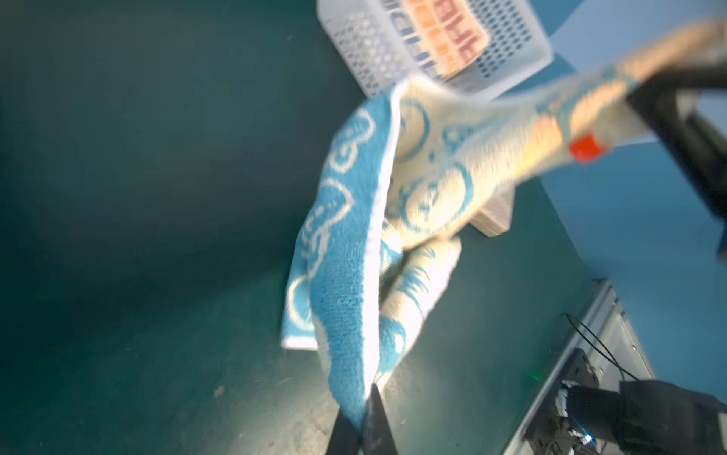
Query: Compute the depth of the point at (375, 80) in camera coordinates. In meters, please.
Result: 0.306 m
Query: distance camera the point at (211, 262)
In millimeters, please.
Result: 227 mm
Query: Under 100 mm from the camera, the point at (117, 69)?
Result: No
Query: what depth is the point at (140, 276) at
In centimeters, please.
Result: 20.2 cm
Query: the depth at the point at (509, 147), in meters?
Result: 0.152 m
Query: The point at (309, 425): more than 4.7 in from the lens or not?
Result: Yes
